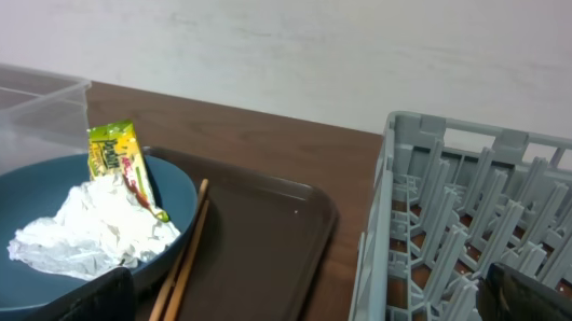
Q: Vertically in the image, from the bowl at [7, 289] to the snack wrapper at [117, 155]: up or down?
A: up
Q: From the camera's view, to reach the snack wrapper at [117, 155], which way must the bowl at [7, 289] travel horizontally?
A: right
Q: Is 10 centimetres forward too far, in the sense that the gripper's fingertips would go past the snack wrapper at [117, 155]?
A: nope
